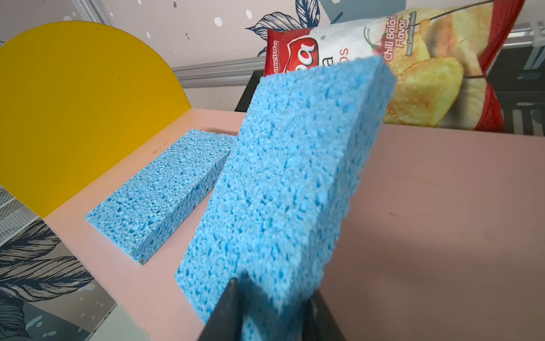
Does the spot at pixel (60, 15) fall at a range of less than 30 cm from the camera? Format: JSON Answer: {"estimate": false}
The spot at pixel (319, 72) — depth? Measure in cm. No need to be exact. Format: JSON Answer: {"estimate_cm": 9}
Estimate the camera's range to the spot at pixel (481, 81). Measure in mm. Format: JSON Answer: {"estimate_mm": 200}
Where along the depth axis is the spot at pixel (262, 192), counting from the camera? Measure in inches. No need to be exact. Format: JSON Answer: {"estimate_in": 4}
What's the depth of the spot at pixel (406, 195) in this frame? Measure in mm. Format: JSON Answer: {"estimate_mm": 138}
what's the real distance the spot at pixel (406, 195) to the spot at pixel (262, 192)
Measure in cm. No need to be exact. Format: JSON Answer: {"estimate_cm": 10}
